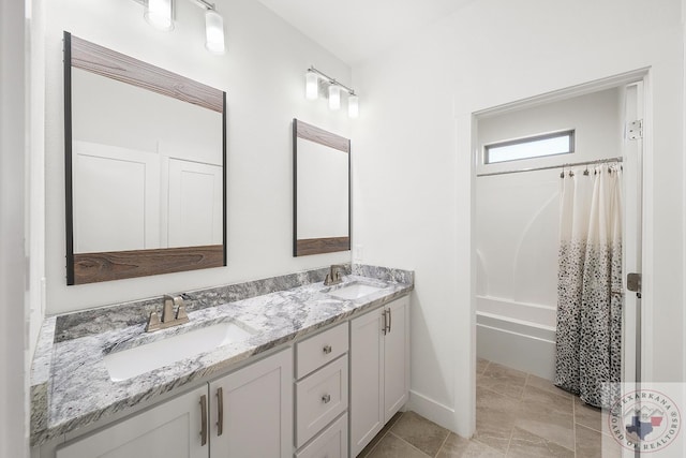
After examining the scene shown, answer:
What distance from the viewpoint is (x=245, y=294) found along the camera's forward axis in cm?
160

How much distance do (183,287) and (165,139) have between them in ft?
2.36

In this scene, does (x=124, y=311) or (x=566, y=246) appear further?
(x=566, y=246)

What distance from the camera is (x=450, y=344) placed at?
71.3 inches

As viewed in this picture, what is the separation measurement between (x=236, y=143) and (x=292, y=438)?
1486mm

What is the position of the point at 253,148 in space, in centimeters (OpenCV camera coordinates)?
(-54, -48, 167)

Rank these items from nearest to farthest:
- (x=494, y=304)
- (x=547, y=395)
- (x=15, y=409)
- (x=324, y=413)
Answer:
(x=15, y=409)
(x=324, y=413)
(x=547, y=395)
(x=494, y=304)

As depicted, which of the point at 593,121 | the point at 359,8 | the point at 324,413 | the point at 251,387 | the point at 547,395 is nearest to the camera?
the point at 251,387

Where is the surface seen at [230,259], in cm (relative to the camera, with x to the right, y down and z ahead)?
(-63, 17, 157)

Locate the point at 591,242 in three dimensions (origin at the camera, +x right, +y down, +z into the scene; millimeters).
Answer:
(1951, 110, 2186)

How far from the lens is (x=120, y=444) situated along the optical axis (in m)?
0.74

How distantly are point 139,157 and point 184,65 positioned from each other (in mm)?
539

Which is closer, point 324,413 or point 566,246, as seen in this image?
point 324,413

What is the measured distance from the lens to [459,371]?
5.81ft

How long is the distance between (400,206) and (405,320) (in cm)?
81

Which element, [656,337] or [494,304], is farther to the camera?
[494,304]

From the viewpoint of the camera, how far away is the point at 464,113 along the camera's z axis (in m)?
1.72

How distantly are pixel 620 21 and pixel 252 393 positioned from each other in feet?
7.41

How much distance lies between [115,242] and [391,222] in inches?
64.1

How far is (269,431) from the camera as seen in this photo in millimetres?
1081

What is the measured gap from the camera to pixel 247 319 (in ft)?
4.25

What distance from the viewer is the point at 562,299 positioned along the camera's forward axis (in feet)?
7.38

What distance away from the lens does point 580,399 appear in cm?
205
